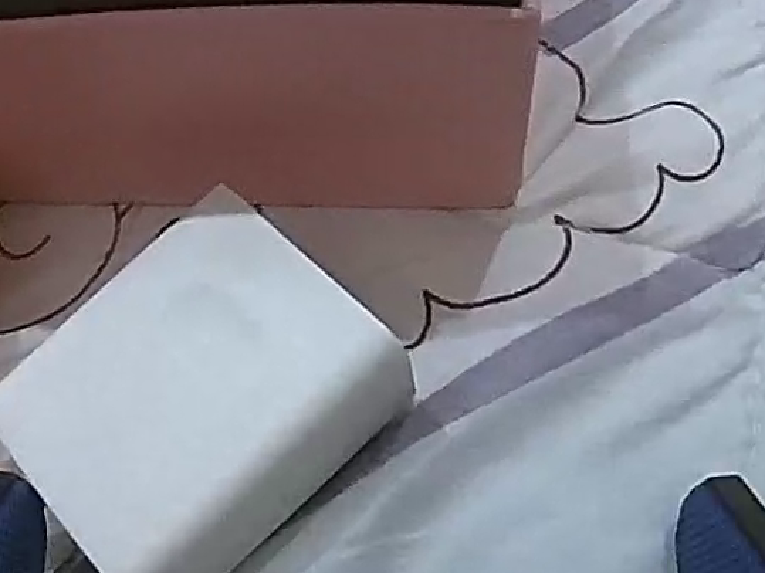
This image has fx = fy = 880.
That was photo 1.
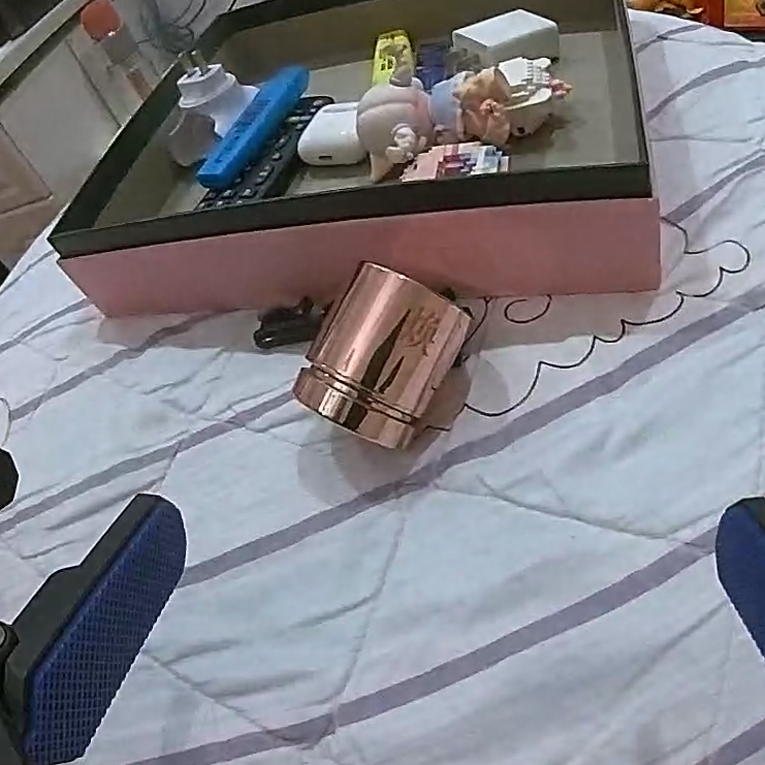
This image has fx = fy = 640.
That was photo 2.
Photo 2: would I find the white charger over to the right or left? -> right
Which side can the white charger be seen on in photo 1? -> left
